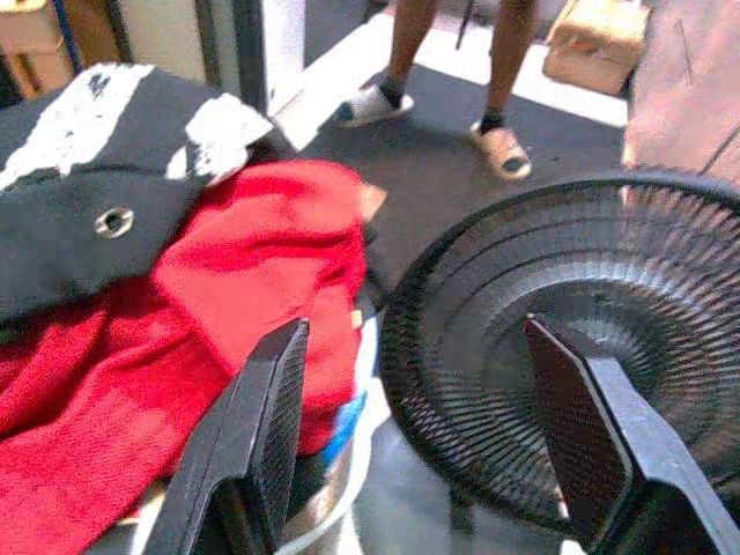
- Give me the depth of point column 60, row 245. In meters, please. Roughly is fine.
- ~0.17 m.
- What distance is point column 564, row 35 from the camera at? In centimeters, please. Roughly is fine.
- ~138 cm.
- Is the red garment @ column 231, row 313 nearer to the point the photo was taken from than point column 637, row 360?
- Yes.
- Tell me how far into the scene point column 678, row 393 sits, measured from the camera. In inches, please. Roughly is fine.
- ~13 in.
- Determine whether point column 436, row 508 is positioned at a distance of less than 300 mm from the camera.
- No.
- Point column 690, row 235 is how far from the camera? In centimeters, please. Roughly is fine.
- ~28 cm.
